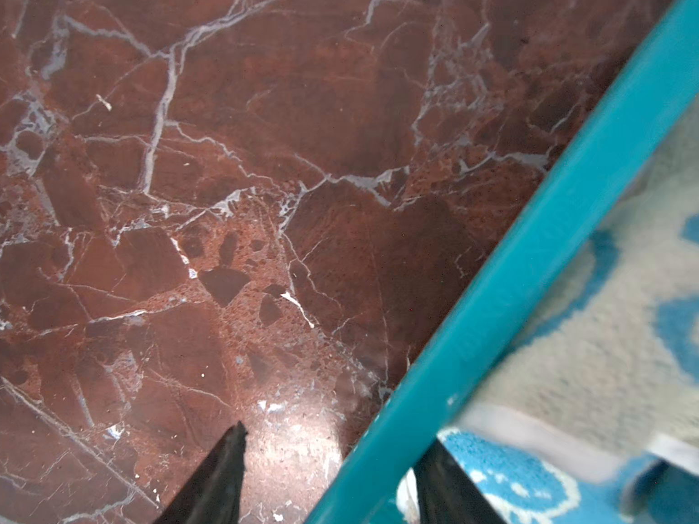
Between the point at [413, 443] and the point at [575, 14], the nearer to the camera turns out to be the point at [413, 443].
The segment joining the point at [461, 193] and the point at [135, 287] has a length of 21 cm.
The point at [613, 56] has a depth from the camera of 17 cm.
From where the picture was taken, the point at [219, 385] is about 19 cm away.
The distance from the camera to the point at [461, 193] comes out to 17 cm.
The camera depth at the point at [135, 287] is 19 cm.
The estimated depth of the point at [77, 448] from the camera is 20 cm.
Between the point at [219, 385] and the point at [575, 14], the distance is 28 cm.
